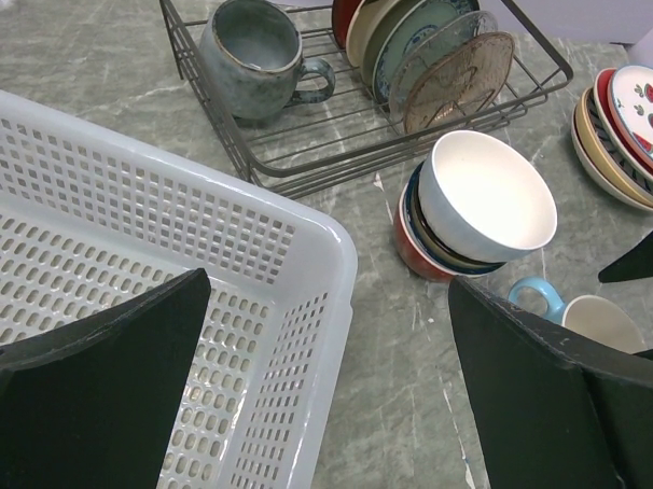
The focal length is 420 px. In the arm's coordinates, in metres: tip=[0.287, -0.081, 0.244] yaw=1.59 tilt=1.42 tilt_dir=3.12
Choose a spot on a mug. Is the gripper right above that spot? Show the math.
Mug: pixel (589, 316)
Going straight down, the gripper lands at: (258, 386)
Offset right in the picture ~ 0.272 m
Offset up in the picture ~ 0.067 m
Picture right, in the arm's axes = (cos(yaw), sin(yaw)) = (cos(1.59), sin(1.59)) = (-0.019, 1.000)
Picture up, in the arm's axes = (-sin(yaw), cos(yaw)) = (-1.000, -0.019)
Move = offset right * picture right + offset up * picture up = 0.272 * (-0.019, 1.000) + 0.067 * (-1.000, -0.019) = (-0.072, 0.271) m
Target = tip + move = (0.287, -0.081) + (-0.072, 0.271) = (0.215, 0.190) m
Distance to move = sqrt((-0.072)**2 + 0.271**2) = 0.280 m
Lined up (within 0.02 m)? 0.280 >= 0.02, so no
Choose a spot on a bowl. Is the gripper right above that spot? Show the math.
Bowl: pixel (487, 203)
Going straight down, the gripper lands at: (258, 386)
Offset right in the picture ~ 0.172 m
Offset up in the picture ~ 0.152 m
Picture right, in the arm's axes = (cos(yaw), sin(yaw)) = (cos(1.59), sin(1.59)) = (-0.019, 1.000)
Picture up, in the arm's axes = (-sin(yaw), cos(yaw)) = (-1.000, -0.019)
Move = offset right * picture right + offset up * picture up = 0.172 * (-0.019, 1.000) + 0.152 * (-1.000, -0.019) = (-0.155, 0.169) m
Target = tip + move = (0.287, -0.081) + (-0.155, 0.169) = (0.132, 0.088) m
Distance to move = sqrt((-0.155)**2 + 0.169**2) = 0.229 m
Lined up (within 0.02 m)? 0.229 >= 0.02, so no
